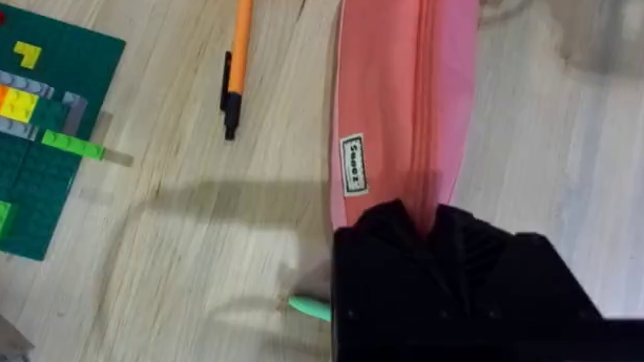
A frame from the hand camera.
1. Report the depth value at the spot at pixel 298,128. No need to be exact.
11 in.
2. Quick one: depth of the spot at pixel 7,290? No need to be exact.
10 in.
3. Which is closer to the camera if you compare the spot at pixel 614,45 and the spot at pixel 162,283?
The spot at pixel 162,283.
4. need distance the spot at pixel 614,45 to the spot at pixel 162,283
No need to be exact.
15 in.
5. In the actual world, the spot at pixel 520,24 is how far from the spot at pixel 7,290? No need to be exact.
16 in.
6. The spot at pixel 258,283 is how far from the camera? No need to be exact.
10 in.
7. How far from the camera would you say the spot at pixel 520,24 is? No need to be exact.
12 in.
